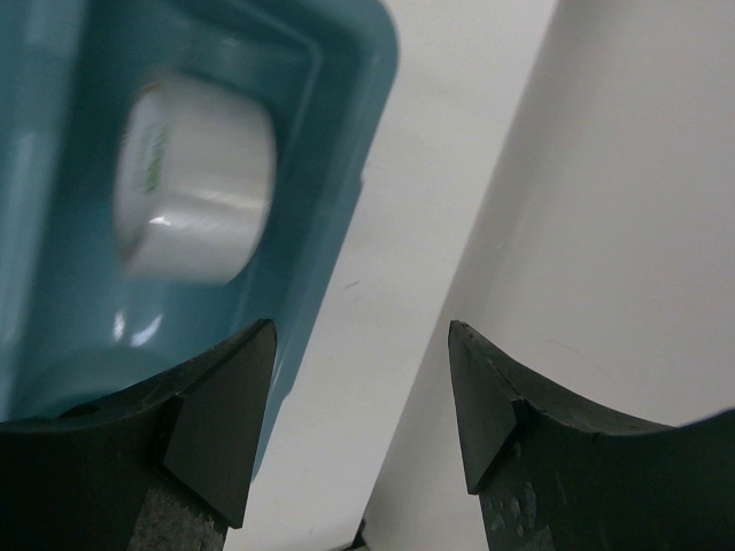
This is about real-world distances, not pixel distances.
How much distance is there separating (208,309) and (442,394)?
1.048 ft

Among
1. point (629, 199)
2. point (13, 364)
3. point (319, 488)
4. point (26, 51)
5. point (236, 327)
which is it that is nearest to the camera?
point (26, 51)

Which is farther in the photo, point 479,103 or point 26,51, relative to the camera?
point 479,103

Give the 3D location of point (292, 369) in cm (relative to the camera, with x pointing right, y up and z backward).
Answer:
(-5.0, -5.7, -26.6)

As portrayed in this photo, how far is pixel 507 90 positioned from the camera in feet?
1.32

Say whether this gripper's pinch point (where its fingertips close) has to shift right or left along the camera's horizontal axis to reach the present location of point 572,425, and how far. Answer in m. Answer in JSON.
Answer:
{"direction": "right", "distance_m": 0.034}

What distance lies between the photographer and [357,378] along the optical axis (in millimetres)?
439

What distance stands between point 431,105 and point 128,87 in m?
0.22

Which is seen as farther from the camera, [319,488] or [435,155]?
[319,488]

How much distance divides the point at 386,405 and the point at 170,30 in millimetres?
386

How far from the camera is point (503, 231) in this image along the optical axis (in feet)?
1.58

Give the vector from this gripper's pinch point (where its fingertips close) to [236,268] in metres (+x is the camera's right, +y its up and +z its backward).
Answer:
(-0.059, 0.021, -0.057)

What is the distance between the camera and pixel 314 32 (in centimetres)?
21.7

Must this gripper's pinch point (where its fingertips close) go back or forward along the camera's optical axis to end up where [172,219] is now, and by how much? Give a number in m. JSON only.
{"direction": "forward", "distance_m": 0.032}

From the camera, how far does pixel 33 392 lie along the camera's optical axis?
9.76 inches

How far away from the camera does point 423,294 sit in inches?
17.58

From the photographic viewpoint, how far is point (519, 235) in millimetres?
467

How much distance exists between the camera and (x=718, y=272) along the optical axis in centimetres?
33.2

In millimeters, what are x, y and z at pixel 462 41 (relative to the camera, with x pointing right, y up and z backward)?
(67, 182, -353)

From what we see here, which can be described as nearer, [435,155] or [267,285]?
[267,285]

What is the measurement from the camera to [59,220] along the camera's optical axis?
0.23m

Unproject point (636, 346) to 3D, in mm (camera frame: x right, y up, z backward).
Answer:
(215, -61, -371)

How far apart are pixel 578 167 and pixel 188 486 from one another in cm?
43.3

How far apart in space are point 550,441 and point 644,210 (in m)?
0.38

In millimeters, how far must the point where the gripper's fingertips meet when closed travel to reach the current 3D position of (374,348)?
292

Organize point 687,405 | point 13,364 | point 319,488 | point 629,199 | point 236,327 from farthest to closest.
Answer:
1. point 319,488
2. point 629,199
3. point 687,405
4. point 236,327
5. point 13,364
